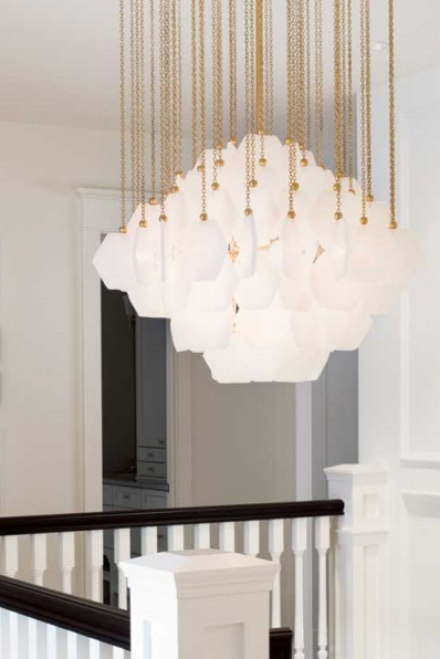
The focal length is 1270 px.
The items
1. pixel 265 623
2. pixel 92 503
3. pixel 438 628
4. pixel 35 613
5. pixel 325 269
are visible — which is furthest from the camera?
pixel 92 503

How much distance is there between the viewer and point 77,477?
597 cm

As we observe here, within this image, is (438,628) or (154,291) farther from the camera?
(438,628)

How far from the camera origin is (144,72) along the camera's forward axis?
4969 mm

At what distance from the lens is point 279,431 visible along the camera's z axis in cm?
683

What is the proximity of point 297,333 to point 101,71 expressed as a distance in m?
2.15

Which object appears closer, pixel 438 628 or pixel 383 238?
pixel 383 238

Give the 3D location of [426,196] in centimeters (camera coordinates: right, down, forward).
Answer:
(80, -52, 506)

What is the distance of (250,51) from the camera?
179 inches

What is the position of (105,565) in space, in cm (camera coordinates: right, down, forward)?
(-79, 164, 872)

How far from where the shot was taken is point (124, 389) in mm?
8584

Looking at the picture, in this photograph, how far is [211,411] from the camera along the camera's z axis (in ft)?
23.7

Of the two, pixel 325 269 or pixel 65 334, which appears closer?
pixel 325 269

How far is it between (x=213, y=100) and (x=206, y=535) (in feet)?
6.24

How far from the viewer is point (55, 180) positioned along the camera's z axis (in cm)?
601

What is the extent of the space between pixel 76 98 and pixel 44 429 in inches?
60.3

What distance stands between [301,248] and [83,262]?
307 centimetres

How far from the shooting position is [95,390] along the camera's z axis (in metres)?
6.05

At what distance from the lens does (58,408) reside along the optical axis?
5957mm

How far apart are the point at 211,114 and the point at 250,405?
1.84 meters

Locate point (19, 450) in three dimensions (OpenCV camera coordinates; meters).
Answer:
(-0.93, 0.56, 5.83)

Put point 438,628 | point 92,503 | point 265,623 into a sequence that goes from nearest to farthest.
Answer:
point 265,623
point 438,628
point 92,503

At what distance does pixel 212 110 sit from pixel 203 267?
2851mm
